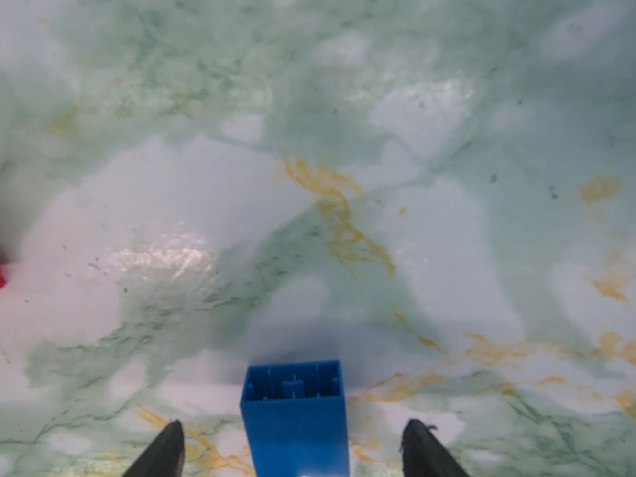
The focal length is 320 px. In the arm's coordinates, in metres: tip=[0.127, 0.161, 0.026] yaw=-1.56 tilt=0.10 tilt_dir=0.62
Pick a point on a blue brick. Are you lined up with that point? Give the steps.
Blue brick: pixel (293, 402)
Going straight down, the gripper lands at: (288, 427)
Offset right in the image ≈ 0.001 m
Offset up in the image ≈ 0.009 m
Image right, in the arm's axes = (cos(yaw), sin(yaw)) = (cos(-1.56), sin(-1.56)) = (0.011, -1.000)
Image up, in the arm's axes = (-sin(yaw), cos(yaw)) = (1.000, 0.011)
Move = offset right × image right + offset up × image up = 0.001 × (0.011, -1.000) + 0.009 × (1.000, 0.011) = (0.009, -0.001) m
Target = tip + move = (0.127, 0.161) + (0.009, -0.001) = (0.136, 0.160) m
Distance to move = √(0.009² + (-0.001)²) = 0.009 m
Lined up (within 0.02 m)? 0.009 < 0.02, so yes
